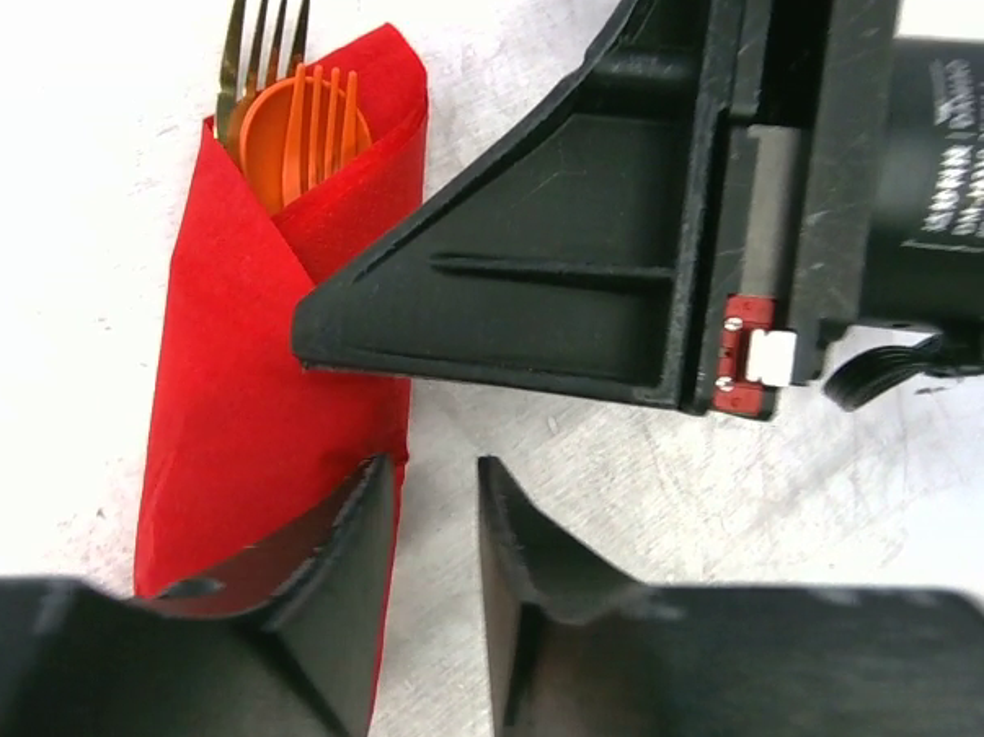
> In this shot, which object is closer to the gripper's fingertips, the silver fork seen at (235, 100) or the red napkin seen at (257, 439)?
The red napkin
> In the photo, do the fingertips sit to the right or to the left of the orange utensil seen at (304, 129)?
Right
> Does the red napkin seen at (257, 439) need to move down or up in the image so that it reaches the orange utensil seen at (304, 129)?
Up
